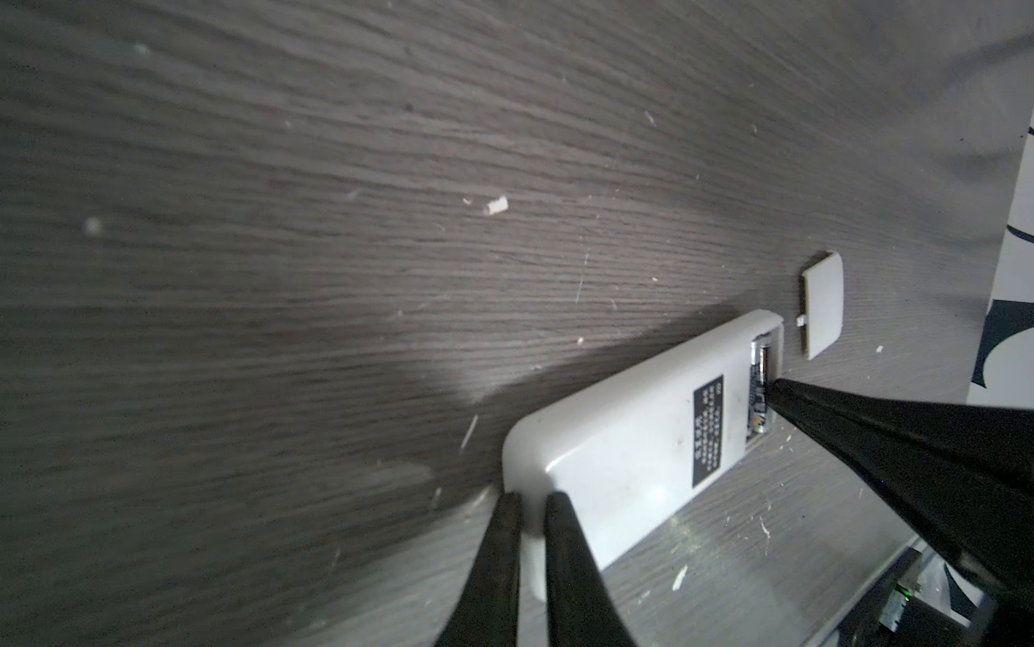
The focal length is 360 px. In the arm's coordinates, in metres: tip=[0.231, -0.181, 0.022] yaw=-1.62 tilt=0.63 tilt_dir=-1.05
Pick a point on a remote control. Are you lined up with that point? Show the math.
Remote control: at (615, 448)
Spot straight below the gripper: (498, 489)
Error right in the picture: about 0.027 m
Error up in the picture: about 0.013 m
Picture right, in the arm's axes = (cos(yaw), sin(yaw)) = (cos(-1.62), sin(-1.62)) = (-0.049, -0.999)
Picture up, in the arm's axes = (-sin(yaw), cos(yaw)) = (0.999, -0.049)
Move = error right * picture right + error up * picture up = 0.027 * (-0.049, -0.999) + 0.013 * (0.999, -0.049) = (0.012, -0.028) m
Goal = tip + move = (0.231, -0.181) + (0.012, -0.028) = (0.243, -0.209) m
Distance to move = sqrt(0.012^2 + (-0.028)^2) = 0.030 m
Lined up (within 0.02 m)? 0.030 >= 0.02, so no
